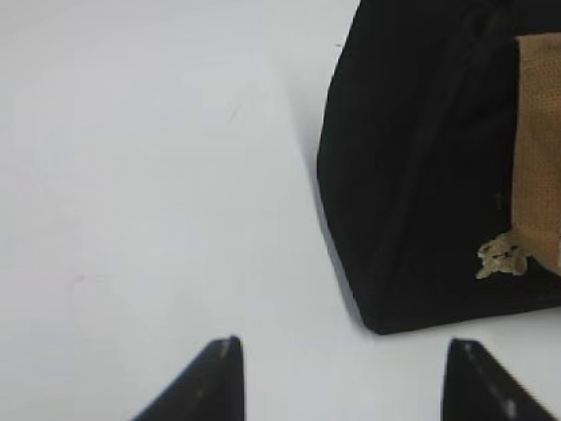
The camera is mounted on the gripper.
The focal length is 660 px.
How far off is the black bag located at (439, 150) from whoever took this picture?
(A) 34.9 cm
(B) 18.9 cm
(A)
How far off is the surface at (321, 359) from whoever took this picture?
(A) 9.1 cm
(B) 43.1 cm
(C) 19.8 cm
(B)
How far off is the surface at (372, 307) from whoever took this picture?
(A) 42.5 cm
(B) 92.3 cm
(A)
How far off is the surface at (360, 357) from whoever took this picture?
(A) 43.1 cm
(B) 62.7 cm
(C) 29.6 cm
(A)
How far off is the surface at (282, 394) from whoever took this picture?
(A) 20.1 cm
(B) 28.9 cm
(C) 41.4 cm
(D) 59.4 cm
(C)
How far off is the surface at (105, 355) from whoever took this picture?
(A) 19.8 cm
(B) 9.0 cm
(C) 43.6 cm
(C)
